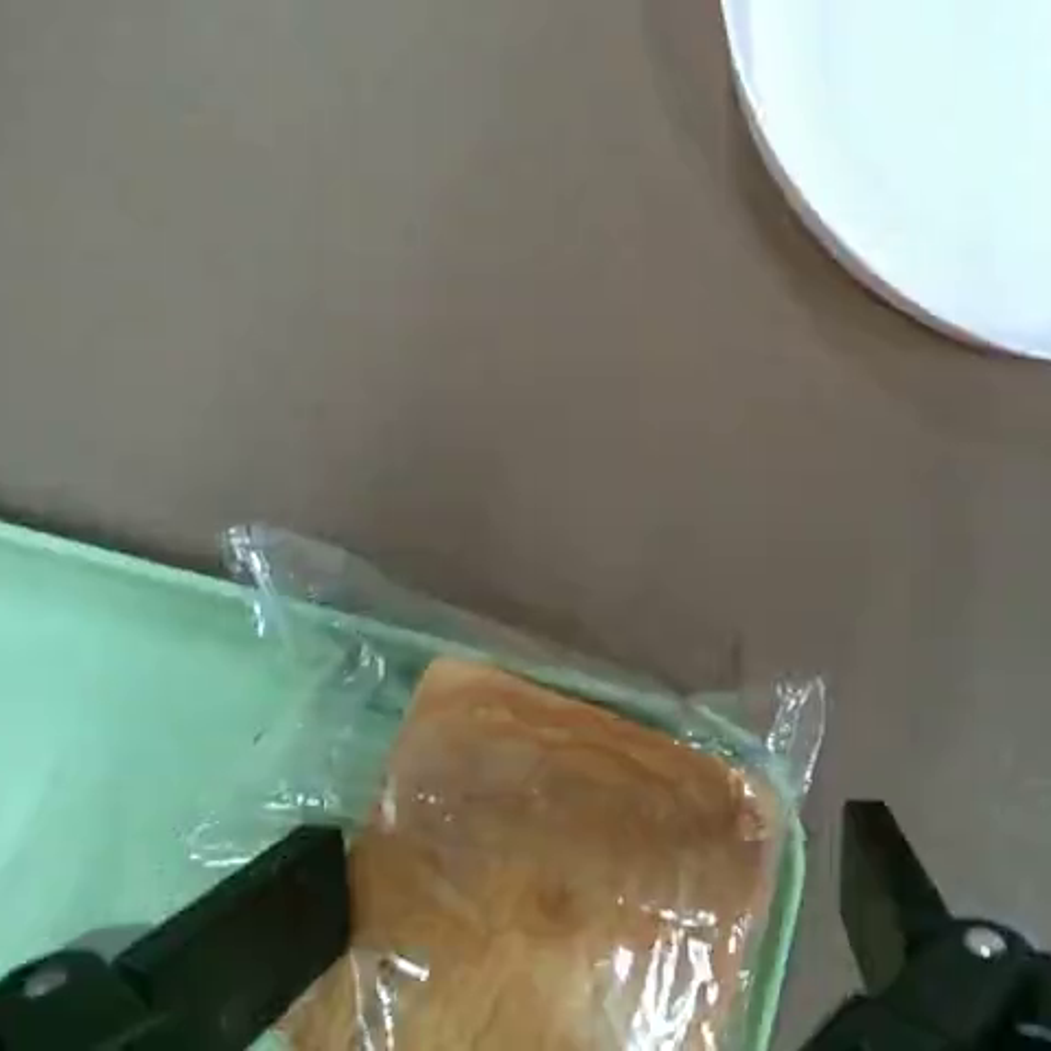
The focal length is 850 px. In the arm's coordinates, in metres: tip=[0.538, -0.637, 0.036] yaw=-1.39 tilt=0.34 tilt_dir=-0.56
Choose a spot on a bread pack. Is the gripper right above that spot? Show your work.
Bread pack: at (561, 874)
Where the gripper would land: (598, 812)
Error right in the picture ≈ -0.009 m
Error up in the picture ≈ -0.008 m
Picture right, in the arm's axes = (cos(yaw), sin(yaw)) = (cos(-1.39), sin(-1.39)) = (0.180, -0.984)
Picture up, in the arm's axes = (-sin(yaw), cos(yaw)) = (0.984, 0.180)
Move = error right * picture right + error up * picture up = -0.009 * (0.180, -0.984) + (-0.008) * (0.984, 0.180) = (-0.009, 0.007) m
Goal = tip + move = (0.538, -0.637) + (-0.009, 0.007) = (0.529, -0.630) m
Distance to move = sqrt((-0.009)^2 + 0.007^2) = 0.011 m
Lined up (within 0.02 m)? 0.011 < 0.02, so yes
